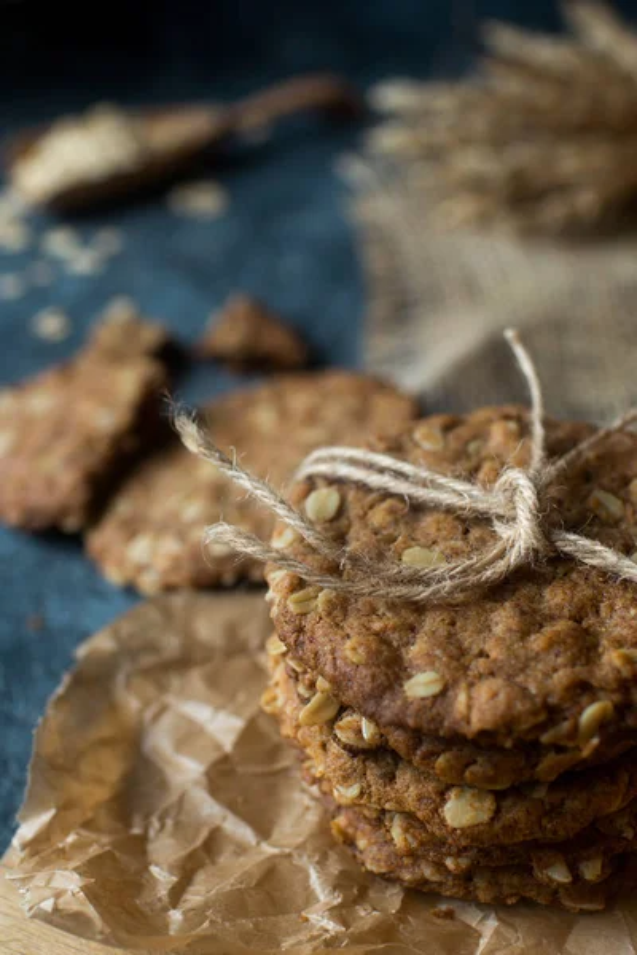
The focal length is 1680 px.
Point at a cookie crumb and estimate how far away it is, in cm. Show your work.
Pixel: (252, 338)
Endpoints: (207, 327), (308, 352)
Span in pixels = sqrt((308 - 207)**2 + (352 - 327)**2) = 104 px
True span ~ 2.3 cm
Depth = focal length * true span / span in pixels = 1680 * 2.3 / 104 = 37.2 cm
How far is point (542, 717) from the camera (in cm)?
23.5
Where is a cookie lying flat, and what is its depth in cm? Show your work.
Pixel: (206, 495)
Endpoints: (104, 572), (368, 378)
Span in pixels = sqrt((368 - 104)**2 + (572 - 378)**2) = 328 px
True span ~ 6.4 cm
Depth = focal length * true span / span in pixels = 1680 * 6.4 / 328 = 32.8 cm
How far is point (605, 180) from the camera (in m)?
0.375
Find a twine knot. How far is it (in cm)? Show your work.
Pixel: (523, 516)
Endpoints: (515, 468), (531, 562)
Span in pixels = sqrt((531 - 515)**2 + (562 - 468)**2) = 95 px
True span ~ 1.4 cm
Depth = focal length * true span / span in pixels = 1680 * 1.4 / 95 = 24.8 cm
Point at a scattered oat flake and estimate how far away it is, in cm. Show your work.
Pixel: (198, 199)
Endpoints: (168, 199), (228, 199)
Span in pixels = 228 - 168 = 60 px
True span ~ 1.6 cm
Depth = focal length * true span / span in pixels = 1680 * 1.6 / 60 = 44.8 cm
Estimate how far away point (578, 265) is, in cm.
38.0
